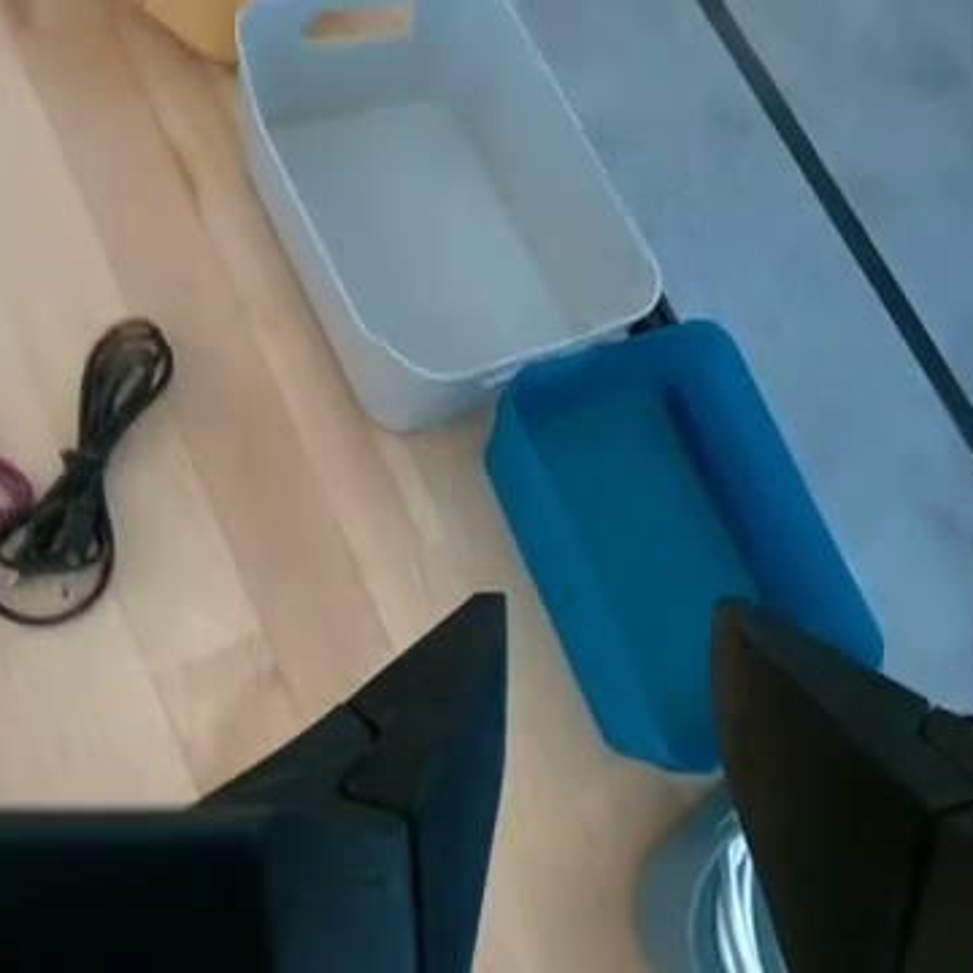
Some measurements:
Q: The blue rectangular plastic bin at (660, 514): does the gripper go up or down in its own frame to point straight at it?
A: down
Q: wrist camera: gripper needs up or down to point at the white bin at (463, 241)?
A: up
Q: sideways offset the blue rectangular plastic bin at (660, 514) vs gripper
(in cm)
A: right 5.5 cm
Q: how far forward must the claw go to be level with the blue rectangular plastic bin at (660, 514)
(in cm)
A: approximately 32.4 cm
